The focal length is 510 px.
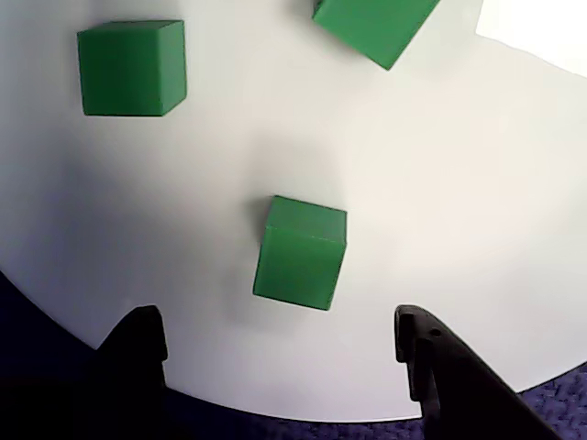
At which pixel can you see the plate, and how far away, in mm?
(439, 184), 147 mm

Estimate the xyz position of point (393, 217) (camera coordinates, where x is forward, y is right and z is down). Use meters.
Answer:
(0.151, 0.019, 0.000)

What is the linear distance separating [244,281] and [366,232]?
4.3 centimetres

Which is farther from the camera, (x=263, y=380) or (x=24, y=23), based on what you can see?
(x=263, y=380)

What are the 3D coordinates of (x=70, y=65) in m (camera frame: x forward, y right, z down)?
(0.134, -0.083, -0.049)

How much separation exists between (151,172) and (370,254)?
0.073m

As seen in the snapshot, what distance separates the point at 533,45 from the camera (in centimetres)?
12.8

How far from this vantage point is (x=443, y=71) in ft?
0.439

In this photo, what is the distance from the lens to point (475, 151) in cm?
14.2

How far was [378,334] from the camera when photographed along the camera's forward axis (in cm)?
16.5

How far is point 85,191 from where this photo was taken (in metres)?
0.151

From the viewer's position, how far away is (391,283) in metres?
0.158

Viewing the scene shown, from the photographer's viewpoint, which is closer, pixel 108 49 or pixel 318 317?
pixel 108 49

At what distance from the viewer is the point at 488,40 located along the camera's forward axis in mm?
129

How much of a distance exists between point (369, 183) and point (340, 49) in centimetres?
4.0

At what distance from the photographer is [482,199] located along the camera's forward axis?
14.8 centimetres

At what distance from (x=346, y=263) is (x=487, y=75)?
7.2 cm
